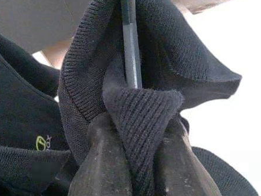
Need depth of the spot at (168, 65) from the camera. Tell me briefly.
The spot at (168, 65) sits about 0.114 m away.
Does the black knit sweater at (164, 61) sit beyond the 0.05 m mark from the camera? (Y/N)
Y.
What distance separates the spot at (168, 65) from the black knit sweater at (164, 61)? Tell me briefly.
roughly 0.003 m
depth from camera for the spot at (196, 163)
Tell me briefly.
0.061 m or so.
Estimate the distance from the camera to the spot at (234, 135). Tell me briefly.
Its depth is about 0.769 m.
